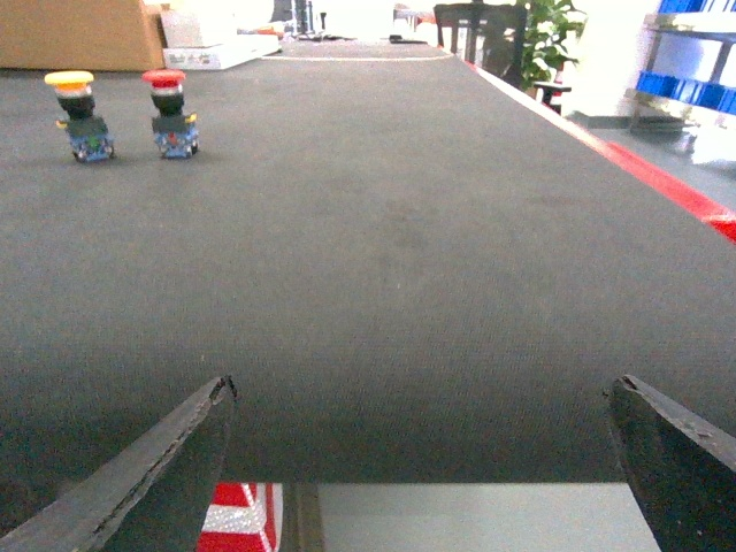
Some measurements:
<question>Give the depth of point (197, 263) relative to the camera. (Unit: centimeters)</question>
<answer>28.1 cm.</answer>
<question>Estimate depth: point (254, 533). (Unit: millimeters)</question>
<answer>752 mm.</answer>
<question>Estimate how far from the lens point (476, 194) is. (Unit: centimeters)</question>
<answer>38.8 cm.</answer>
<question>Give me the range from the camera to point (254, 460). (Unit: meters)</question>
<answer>0.216 m.</answer>
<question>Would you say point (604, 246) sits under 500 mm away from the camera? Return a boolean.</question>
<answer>True</answer>
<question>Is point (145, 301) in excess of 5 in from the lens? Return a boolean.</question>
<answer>True</answer>
